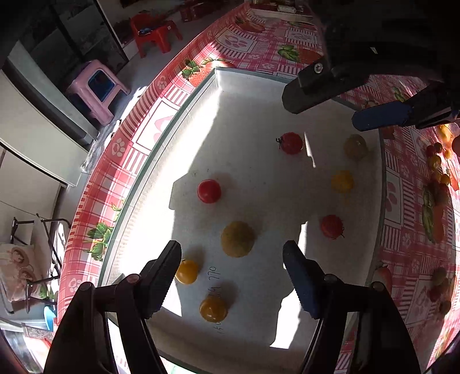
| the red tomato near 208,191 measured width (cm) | 2.0 |
